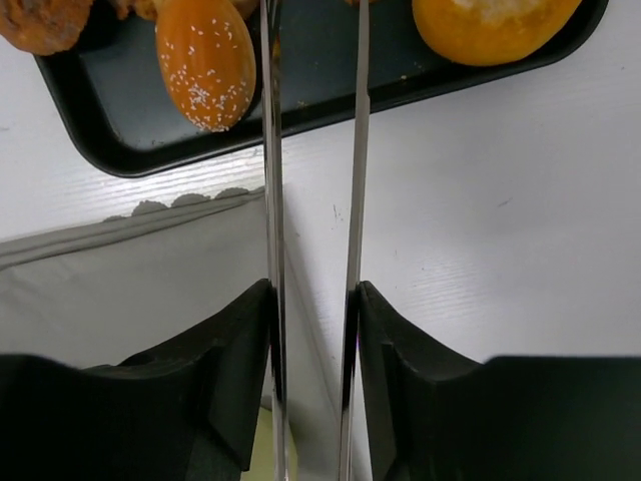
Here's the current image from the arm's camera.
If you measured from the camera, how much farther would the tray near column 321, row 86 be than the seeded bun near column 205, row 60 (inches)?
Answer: 2.0
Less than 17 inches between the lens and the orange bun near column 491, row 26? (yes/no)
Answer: Yes
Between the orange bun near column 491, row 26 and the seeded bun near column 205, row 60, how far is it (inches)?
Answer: 6.2
